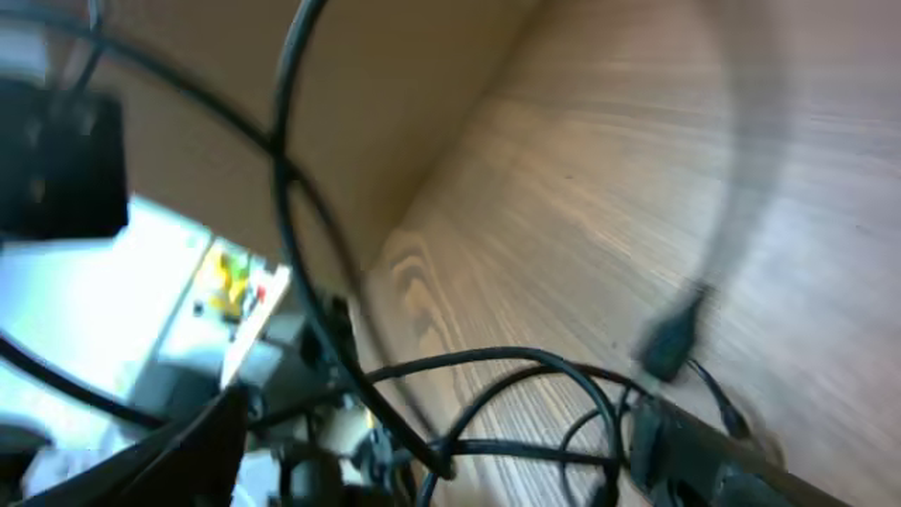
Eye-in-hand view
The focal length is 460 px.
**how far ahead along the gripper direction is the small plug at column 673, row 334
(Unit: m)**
0.228 metres

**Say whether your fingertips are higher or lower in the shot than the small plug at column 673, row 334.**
lower

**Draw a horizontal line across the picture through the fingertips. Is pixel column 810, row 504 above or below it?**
below

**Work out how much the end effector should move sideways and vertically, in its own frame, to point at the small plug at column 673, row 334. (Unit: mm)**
right by 178 millimetres, then down by 136 millimetres

